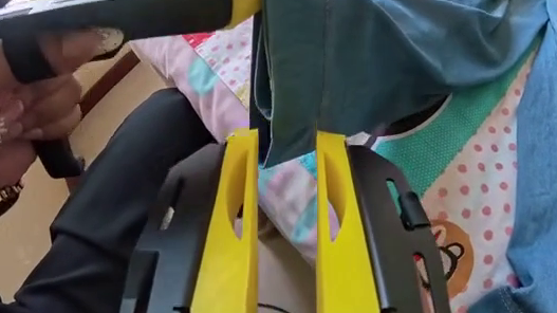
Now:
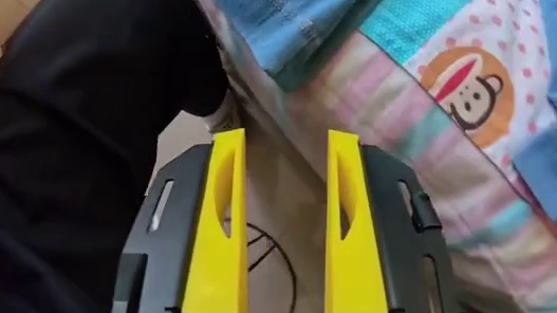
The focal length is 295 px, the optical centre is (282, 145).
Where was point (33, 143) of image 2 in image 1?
[105, 280]
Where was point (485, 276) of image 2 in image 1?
out of view
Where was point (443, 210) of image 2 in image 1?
out of view
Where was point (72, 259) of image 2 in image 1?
out of view
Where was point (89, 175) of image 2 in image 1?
hidden
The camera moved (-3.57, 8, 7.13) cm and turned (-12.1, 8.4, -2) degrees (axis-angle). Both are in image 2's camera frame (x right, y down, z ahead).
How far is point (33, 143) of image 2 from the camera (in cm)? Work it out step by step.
In image 1: (105, 280)
Lens distortion: too large to triangulate
Depth: about 17.7 cm
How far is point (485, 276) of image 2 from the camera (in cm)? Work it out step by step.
In image 1: out of view, so can't triangulate
Depth: about 18.7 cm
